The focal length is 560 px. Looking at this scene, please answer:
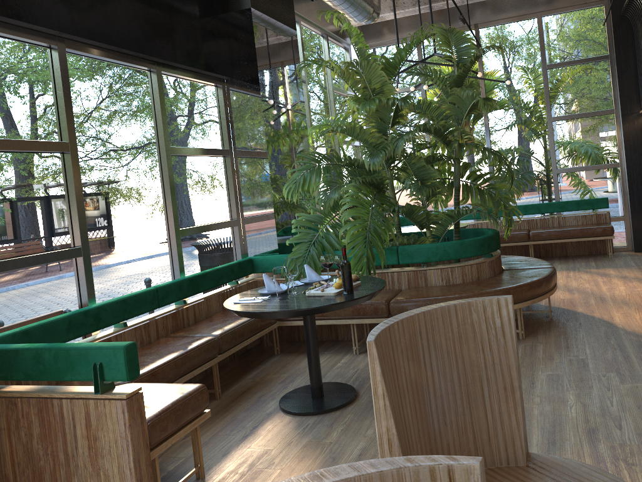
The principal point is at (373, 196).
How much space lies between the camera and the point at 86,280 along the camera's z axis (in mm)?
3715

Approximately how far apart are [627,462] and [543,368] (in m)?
1.33

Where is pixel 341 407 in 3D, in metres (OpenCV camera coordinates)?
(-0.21, 1.37, 3.62)

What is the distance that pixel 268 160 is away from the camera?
5.48m

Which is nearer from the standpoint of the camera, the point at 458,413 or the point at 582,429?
the point at 458,413

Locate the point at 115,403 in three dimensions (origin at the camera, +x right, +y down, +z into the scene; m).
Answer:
(-1.13, 0.91, 2.44)

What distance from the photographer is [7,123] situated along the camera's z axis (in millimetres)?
3345

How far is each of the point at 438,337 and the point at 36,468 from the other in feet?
7.65

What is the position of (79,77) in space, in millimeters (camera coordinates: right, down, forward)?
(-2065, -834, 3906)

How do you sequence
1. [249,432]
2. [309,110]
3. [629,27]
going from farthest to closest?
[629,27]
[309,110]
[249,432]

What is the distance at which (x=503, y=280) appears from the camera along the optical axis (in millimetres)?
4856

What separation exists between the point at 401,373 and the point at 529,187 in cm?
799

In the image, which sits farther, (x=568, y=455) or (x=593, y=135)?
(x=593, y=135)

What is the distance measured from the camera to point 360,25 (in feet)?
29.3

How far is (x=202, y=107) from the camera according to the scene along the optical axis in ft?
17.3

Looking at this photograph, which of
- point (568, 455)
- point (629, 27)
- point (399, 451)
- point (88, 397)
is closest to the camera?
point (399, 451)

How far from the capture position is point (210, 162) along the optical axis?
5314 mm

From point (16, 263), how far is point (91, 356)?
45.5 inches

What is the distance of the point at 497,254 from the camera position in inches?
208

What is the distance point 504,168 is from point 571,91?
1.55 meters

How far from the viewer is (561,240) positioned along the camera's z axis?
8.11 m

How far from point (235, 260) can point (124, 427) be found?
316cm
